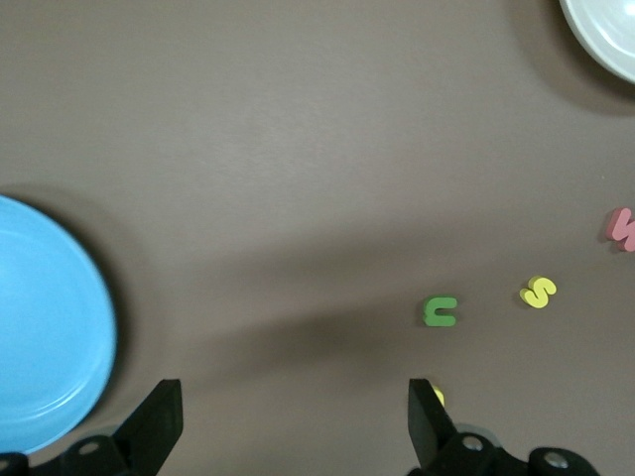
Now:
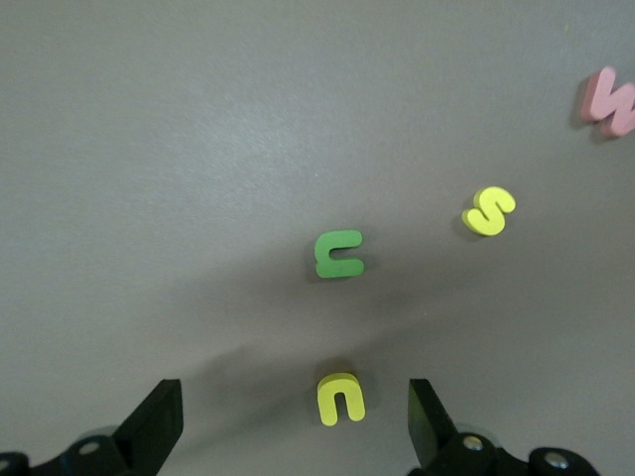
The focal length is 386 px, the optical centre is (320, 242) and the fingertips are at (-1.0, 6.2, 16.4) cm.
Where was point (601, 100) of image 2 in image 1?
[620, 228]
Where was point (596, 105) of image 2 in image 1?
[616, 231]
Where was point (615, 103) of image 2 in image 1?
[628, 231]
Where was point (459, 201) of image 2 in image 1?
[519, 283]
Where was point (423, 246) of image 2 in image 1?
[492, 309]
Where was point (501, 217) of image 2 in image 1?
[546, 297]
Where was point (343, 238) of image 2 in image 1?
[445, 302]
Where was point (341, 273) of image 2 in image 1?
[441, 324]
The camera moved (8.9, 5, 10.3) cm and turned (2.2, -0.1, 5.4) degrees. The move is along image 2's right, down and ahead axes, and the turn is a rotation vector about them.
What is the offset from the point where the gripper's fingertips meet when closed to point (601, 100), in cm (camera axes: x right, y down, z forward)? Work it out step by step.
Same point in image 1: (620, 228)
Lens distortion: small
With the camera's turn undone = (620, 228) rotated by (-2.2, 0.1, -5.4) degrees = (619, 215)
Shift in y = 215 − 100 = 115 px
Pixels from centre = 215 − 242 = -27 px
Depth = (focal length × move down − pixels from centre × move ahead) ÷ shift = (386 × 5 − (-27) × 10.3) ÷ 115 = (1930 − (-278.1)) ÷ 115 = 2208.1 ÷ 115 = 19.2 cm
Right of the camera ≈ 14.2 cm
Down from the camera ≈ -7.1 cm
Offset = (right, down, depth) − fingertips = (14.2, -7.1, 19.2) − (-1.0, 6.2, 16.4) = (15.2, -13.3, 2.8) cm
If I closed now, would that point be between the fingertips? no
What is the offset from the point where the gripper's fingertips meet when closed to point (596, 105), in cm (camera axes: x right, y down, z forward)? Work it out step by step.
Same point in image 1: (616, 231)
Lens distortion: small
With the camera's turn undone = (616, 231) rotated by (-2.2, 0.1, -5.4) degrees = (615, 218)
Shift in y = 218 − 105 = 113 px
Pixels from centre = 218 − 242 = -24 px
Depth = (focal length × move down − pixels from centre × move ahead) ÷ shift = (386 × 5 − (-24) × 10.3) ÷ 113 = (1930 − (-247.2)) ÷ 113 = 2177.2 ÷ 113 = 19.3 cm
Right of the camera ≈ 14.0 cm
Down from the camera ≈ -6.9 cm
Offset = (right, down, depth) − fingertips = (14.0, -6.9, 19.3) − (-1.0, 6.2, 16.4) = (15.0, -13.1, 2.9) cm
If I closed now, would that point be between the fingertips? no
